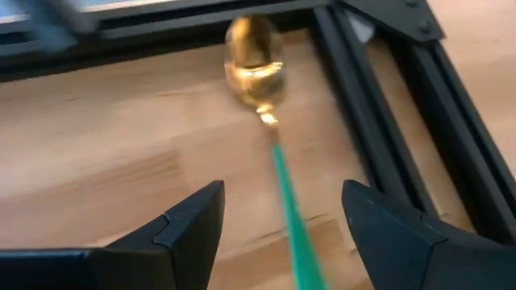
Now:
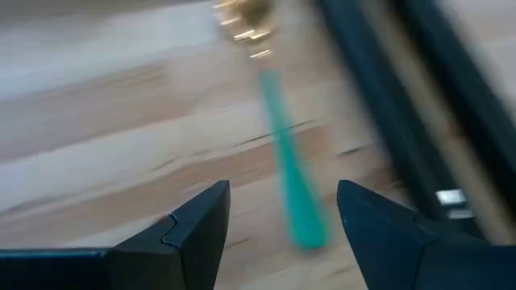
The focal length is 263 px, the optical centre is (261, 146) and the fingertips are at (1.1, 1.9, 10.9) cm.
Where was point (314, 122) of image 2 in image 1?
[327, 216]
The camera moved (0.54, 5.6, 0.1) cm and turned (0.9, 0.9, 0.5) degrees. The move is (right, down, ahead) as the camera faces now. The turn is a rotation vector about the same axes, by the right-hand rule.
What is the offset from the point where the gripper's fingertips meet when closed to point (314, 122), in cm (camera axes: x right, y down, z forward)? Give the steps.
Match in image 1: (327, 216)
Lens distortion: small
Corrected for the turn = (327, 216) rotated by (-0.9, -0.9, -0.5) degrees = (324, 220)
Parallax in y = 220 - 122 = 98 px
Pixels from centre = 220 - 146 = 74 px
Depth = (focal length · move down - pixels from centre · move ahead) / parallax = (263 · 5.6 - 74 · 0.1) / 98 = (1472.8 - 7.4) / 98 = 1465.4 / 98 = 15.0 cm
Right of the camera = (x - centre x) · depth / focal length = (314 - 261) · 15.0 / 263 = 3.0 cm
Down from the camera = (y - centre y) · depth / focal length = (122 - 146) · 15.0 / 263 = -1.4 cm
Offset = (right, down, depth) - fingertips = (3.0, -1.4, 15.0) - (1.1, 1.9, 10.9) = (1.9, -3.3, 4.1) cm
Between the fingers? no
